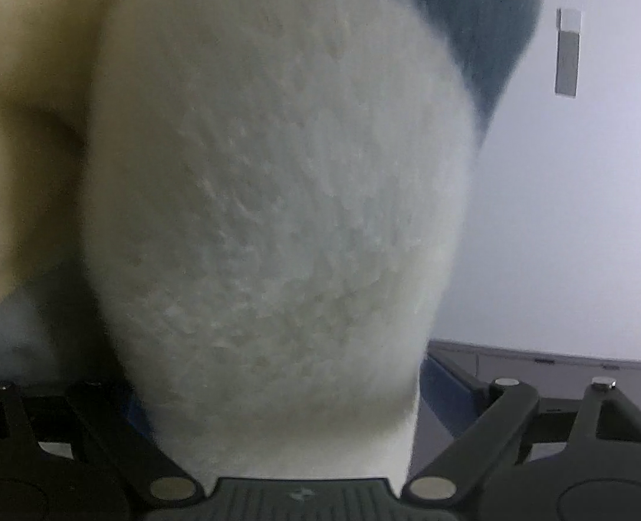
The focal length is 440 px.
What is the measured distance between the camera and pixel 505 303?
1911mm

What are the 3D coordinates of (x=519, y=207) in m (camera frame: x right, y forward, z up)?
(0.833, 1.702, 0.221)

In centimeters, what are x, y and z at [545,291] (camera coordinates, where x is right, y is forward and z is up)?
(103.6, 183.1, -14.4)

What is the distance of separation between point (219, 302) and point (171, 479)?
0.04 m

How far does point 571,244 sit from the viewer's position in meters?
1.70

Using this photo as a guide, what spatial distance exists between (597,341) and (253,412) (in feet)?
7.52

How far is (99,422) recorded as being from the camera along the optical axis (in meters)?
0.08

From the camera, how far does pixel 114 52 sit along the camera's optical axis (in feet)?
0.24

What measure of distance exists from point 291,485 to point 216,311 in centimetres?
3.8

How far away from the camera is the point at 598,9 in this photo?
1.24m

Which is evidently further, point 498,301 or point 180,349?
point 498,301

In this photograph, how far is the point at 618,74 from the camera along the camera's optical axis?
1332 millimetres

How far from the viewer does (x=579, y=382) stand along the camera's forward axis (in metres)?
1.76

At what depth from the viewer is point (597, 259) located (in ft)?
5.57

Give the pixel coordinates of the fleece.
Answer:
(280, 192)

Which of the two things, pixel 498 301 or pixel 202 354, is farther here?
pixel 498 301

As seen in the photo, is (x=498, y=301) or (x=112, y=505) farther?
(x=498, y=301)

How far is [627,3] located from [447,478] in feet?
6.35
